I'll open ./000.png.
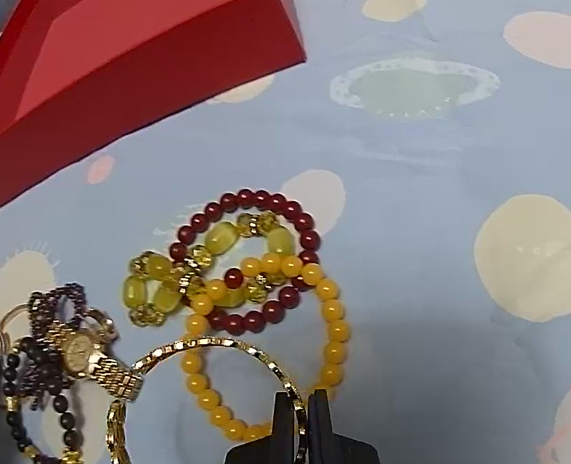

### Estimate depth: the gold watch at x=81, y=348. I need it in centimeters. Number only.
17.7

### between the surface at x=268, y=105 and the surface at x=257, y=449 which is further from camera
surface at x=268, y=105

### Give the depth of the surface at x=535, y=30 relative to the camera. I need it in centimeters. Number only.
17.6

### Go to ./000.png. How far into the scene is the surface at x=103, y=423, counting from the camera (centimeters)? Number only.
16.7

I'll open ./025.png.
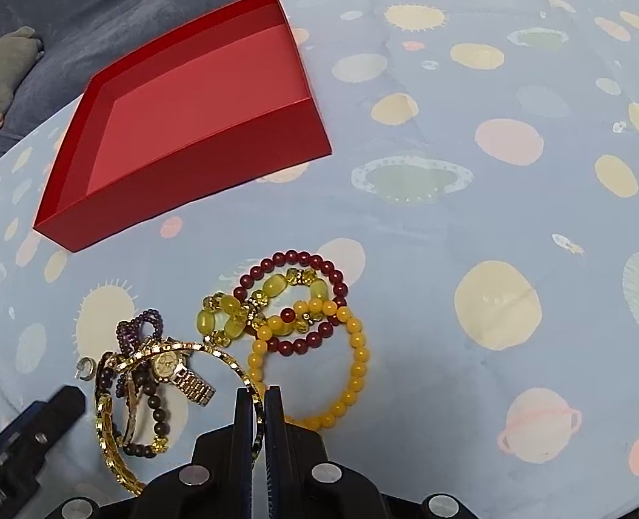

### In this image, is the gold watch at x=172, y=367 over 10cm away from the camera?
Yes

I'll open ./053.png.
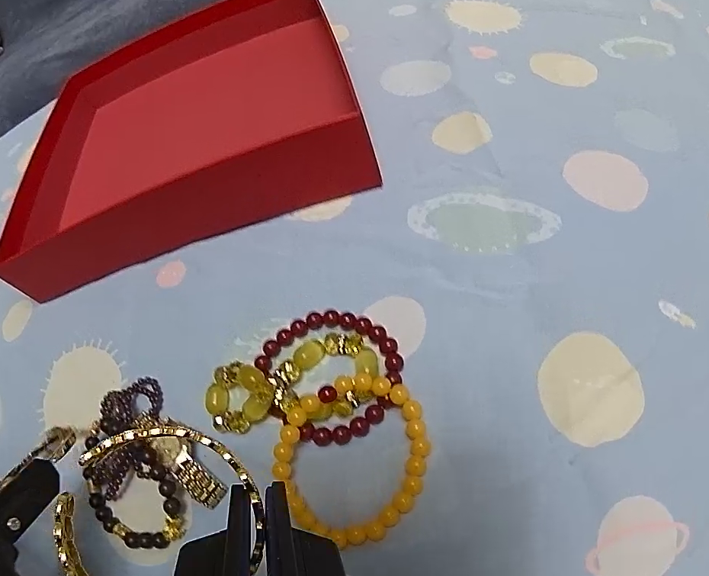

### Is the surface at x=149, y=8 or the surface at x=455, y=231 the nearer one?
surface at x=455, y=231

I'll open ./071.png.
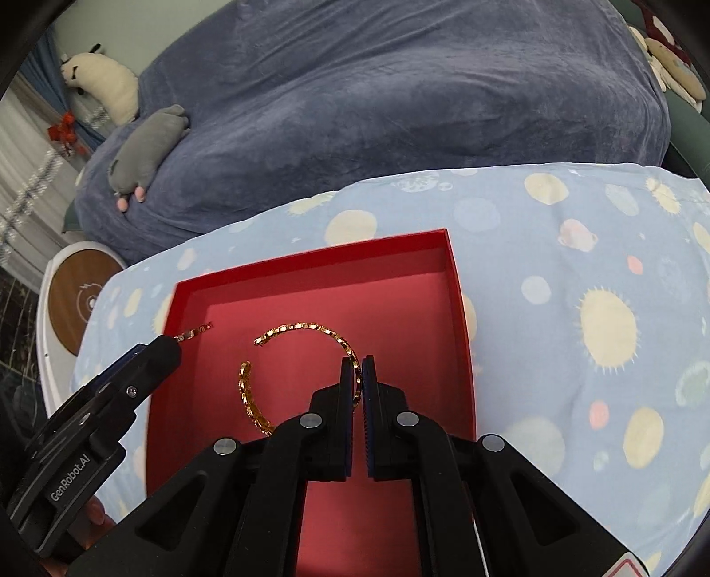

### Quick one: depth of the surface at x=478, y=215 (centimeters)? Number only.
21.4

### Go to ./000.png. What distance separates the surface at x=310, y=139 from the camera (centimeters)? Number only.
18.9

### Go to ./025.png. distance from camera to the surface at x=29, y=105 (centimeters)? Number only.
78.1

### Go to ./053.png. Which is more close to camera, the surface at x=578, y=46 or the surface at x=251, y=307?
surface at x=251, y=307

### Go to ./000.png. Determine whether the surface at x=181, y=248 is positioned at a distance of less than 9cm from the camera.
No

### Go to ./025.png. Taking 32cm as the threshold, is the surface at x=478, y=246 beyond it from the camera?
No

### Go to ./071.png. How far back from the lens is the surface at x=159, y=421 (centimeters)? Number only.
17.3

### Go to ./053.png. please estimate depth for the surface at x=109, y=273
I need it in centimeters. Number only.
26.1

